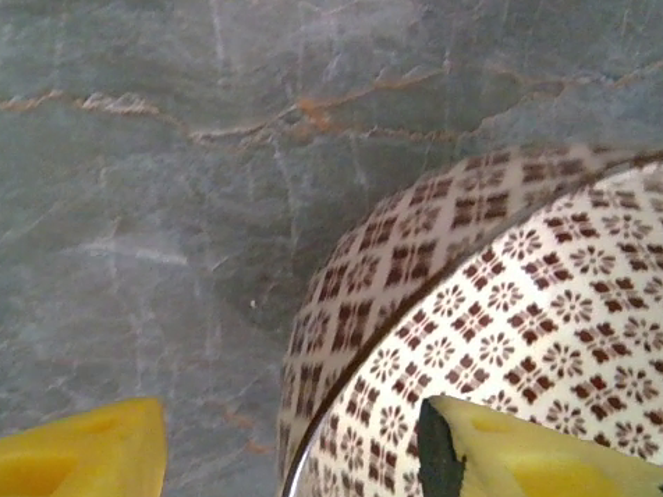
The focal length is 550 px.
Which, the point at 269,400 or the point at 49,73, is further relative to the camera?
the point at 269,400

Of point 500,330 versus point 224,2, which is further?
point 500,330

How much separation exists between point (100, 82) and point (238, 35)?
2.9 centimetres

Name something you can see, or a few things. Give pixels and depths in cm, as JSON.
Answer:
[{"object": "grey marbled table", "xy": [126, 98], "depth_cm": 10.7}]

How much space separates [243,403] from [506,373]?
0.237 feet

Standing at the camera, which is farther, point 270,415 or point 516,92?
point 270,415

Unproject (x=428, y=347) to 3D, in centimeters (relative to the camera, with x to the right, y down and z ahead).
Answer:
(2.3, 2.4, 13.7)

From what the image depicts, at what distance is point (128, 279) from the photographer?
0.125 m

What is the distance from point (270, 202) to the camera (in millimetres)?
130

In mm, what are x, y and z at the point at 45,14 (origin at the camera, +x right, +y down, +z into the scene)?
(-53, -43, 94)

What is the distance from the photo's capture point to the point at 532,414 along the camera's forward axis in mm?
153

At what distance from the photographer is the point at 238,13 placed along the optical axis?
107 millimetres

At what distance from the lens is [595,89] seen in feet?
0.496

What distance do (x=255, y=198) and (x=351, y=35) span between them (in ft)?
0.139

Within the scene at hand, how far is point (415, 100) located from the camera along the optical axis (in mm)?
132

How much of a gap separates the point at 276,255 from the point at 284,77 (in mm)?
44

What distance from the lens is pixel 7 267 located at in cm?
11.3

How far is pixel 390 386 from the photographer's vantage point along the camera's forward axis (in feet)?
0.437
